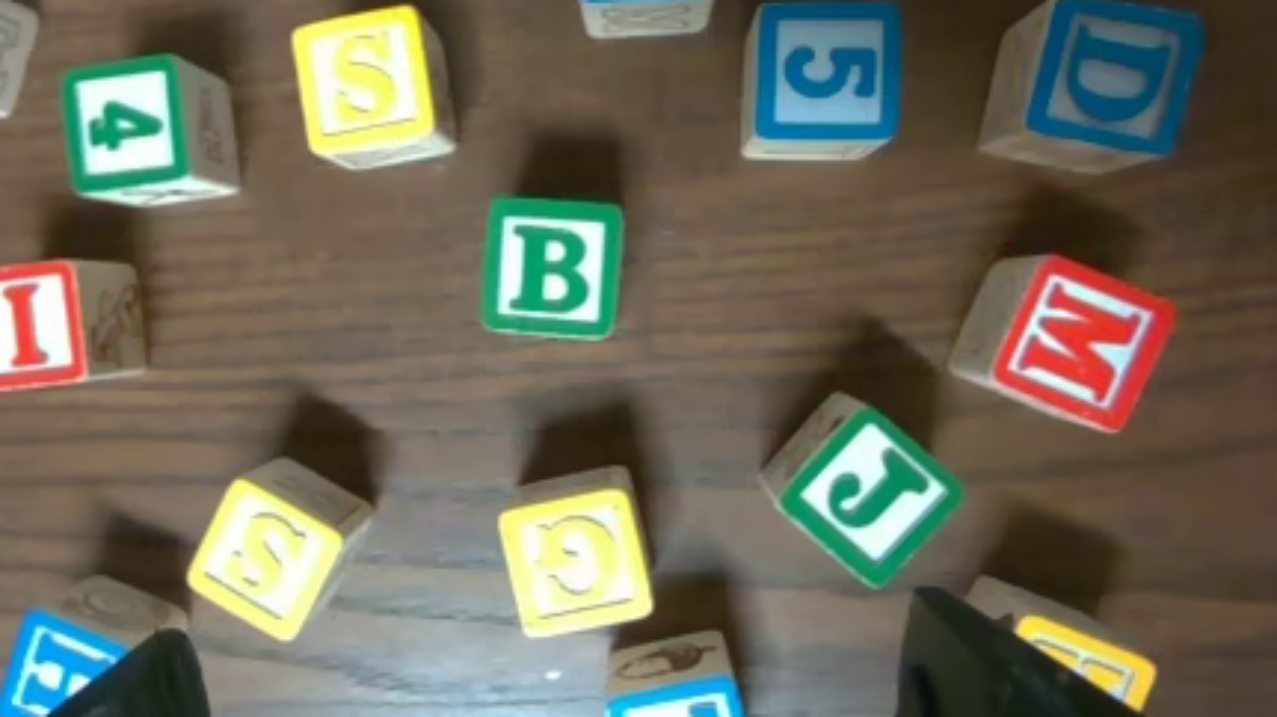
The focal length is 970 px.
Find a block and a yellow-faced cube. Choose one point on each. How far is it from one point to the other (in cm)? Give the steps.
Block: pixel (1097, 66), depth ~ 20.0 cm
Yellow-faced cube: pixel (570, 522), depth ~ 21.7 cm
Offset across the image ~ 14.8 cm
Depth offset = 21.7 - 20.0 = 1.7 cm
Total distance = sqrt(offset across the image**2 + depth offset**2) = sqrt(14.8**2 + 1.7**2) = 14.9 cm
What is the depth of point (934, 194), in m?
0.23
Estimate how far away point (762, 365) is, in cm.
24.1
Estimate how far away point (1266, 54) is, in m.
0.22
